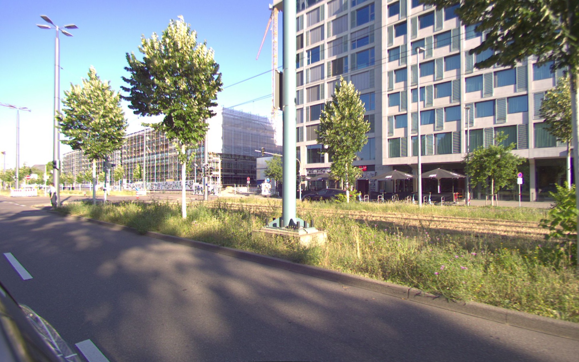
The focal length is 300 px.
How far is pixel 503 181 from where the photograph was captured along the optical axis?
82.3ft

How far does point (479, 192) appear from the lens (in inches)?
1313

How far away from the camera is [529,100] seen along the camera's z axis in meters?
28.9

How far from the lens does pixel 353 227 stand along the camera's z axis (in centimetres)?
752

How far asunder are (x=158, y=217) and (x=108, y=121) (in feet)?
32.1

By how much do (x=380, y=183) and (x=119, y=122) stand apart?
1313 inches

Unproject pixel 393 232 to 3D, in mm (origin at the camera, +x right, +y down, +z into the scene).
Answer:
(2848, 1323, 7864)

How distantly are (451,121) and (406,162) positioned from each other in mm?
6493

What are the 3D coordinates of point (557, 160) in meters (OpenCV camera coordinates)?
(26.41, -1.88, 29.20)

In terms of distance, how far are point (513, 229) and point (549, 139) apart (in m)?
26.7

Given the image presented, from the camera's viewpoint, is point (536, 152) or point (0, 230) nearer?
point (0, 230)

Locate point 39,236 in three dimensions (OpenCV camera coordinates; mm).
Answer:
(-7485, 1682, 9192)

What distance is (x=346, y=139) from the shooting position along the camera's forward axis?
1787cm

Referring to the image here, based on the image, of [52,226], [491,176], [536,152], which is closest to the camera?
[52,226]

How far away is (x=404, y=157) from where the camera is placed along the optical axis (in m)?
36.8

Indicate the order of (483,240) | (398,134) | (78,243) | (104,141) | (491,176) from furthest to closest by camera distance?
1. (398,134)
2. (491,176)
3. (104,141)
4. (78,243)
5. (483,240)

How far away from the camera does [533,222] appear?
33.9 ft

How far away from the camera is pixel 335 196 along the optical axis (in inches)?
759

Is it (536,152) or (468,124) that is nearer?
(536,152)

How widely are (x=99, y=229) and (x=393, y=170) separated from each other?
32764 millimetres

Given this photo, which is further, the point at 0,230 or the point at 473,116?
the point at 473,116

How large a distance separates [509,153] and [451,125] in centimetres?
1113

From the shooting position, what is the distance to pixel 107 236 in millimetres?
8899
